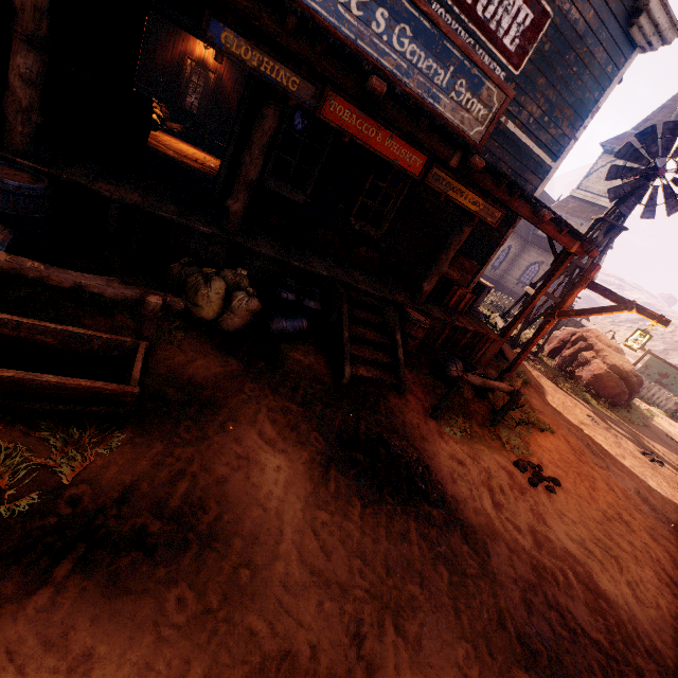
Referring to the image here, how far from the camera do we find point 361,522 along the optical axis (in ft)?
10.6

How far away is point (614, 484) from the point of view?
22.6 ft

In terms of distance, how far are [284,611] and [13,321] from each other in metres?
2.97

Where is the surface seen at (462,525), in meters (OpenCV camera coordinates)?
(1.40, 2.12, 3.84)

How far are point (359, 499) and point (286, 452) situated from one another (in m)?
0.88

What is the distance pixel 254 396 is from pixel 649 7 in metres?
10.6

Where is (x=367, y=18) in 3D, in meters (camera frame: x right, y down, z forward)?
(0.34, -3.88, 4.11)

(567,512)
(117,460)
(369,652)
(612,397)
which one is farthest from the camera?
(612,397)

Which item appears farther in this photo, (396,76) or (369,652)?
(396,76)

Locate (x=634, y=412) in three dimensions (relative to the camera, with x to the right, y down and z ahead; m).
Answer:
(11.95, 2.98, 13.73)

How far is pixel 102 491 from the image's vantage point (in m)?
2.42

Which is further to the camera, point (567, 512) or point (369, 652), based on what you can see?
point (567, 512)

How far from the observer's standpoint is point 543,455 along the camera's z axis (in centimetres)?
645

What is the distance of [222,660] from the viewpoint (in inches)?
77.7

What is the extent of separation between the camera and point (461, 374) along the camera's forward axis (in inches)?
206

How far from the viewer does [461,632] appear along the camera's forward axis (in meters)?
2.79

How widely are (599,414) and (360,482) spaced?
36.5 ft

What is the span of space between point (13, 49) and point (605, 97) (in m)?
10.8

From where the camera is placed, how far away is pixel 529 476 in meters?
5.50

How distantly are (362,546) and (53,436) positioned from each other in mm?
2629

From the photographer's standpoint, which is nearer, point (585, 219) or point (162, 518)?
point (162, 518)

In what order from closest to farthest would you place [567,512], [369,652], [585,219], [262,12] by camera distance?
[369,652] < [262,12] < [567,512] < [585,219]

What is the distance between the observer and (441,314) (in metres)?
7.63
